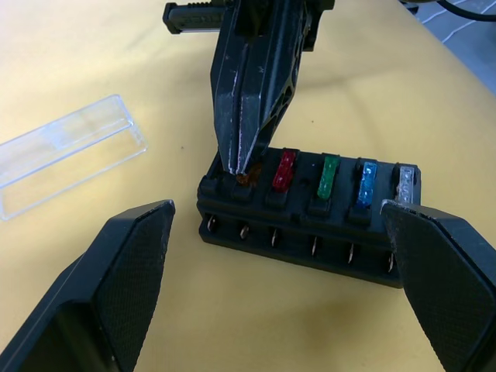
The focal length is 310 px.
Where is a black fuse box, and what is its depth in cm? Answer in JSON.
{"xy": [291, 226], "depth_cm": 12.6}
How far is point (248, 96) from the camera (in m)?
0.110
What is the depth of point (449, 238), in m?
0.069
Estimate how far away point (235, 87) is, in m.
0.114
